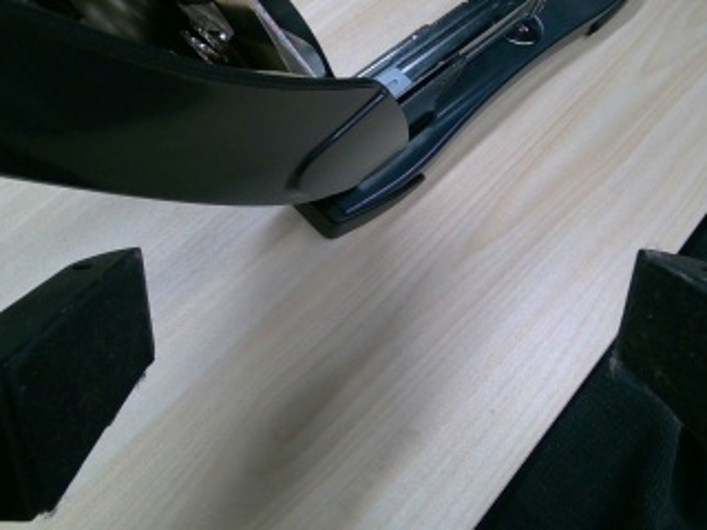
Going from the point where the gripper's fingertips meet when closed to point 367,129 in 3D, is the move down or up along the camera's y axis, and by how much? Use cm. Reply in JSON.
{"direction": "up", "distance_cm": 3.9}

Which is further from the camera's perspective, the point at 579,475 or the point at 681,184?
the point at 681,184

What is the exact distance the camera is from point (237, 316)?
0.182 m

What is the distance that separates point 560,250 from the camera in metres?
0.207

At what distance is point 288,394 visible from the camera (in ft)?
0.575

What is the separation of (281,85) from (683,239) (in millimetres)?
208

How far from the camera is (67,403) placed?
2.71 inches

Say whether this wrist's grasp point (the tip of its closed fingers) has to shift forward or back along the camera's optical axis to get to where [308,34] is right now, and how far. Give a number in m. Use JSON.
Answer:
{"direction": "forward", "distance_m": 0.036}

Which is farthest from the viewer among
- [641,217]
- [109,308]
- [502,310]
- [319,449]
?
[641,217]

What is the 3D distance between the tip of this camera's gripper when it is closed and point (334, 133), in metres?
0.038

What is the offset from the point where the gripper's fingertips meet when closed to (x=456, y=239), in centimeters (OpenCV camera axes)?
(3.4, -1.3, 9.2)

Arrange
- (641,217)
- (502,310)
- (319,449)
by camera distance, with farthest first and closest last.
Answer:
1. (641,217)
2. (502,310)
3. (319,449)

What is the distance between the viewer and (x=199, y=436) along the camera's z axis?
0.548 ft

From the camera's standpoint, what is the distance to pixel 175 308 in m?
0.181

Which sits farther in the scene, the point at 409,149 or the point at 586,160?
the point at 586,160

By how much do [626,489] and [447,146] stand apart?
0.161 m

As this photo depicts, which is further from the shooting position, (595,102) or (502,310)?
(595,102)

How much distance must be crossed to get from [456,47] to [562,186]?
81mm

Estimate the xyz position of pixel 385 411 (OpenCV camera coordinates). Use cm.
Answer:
(1.2, 5.4, 17.7)

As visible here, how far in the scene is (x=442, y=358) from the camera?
18.6 cm

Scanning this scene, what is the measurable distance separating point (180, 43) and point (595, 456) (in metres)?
0.212

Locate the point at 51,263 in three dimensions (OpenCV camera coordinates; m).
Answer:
(-0.114, 0.000, 0.180)

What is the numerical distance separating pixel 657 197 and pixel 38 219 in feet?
0.878

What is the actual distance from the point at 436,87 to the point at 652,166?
0.121 metres

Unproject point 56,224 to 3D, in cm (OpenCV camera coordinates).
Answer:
(-11.6, -1.6, 18.6)

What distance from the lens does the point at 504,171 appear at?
218 mm

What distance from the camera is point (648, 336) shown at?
8.7 cm
